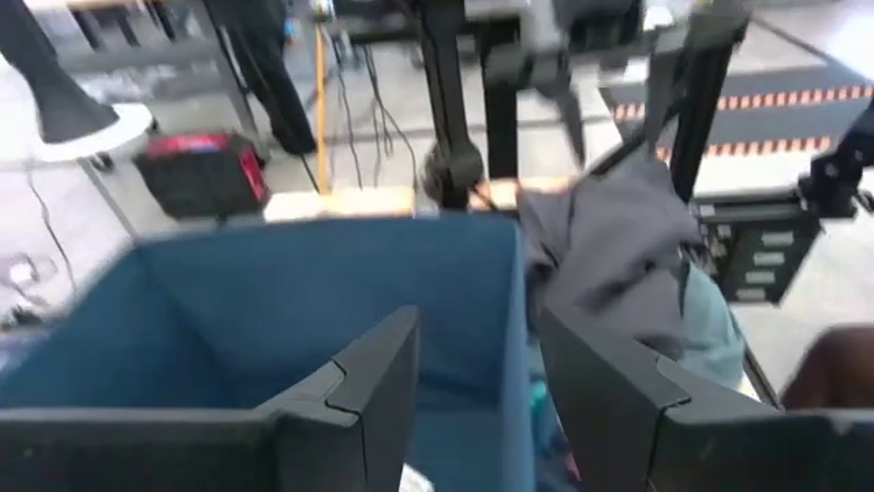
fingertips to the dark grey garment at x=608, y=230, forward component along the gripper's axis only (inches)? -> 15.3 inches.
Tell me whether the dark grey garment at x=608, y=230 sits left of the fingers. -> No.
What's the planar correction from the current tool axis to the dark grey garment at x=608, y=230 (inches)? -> 7.1 inches right and 3.8 inches down.
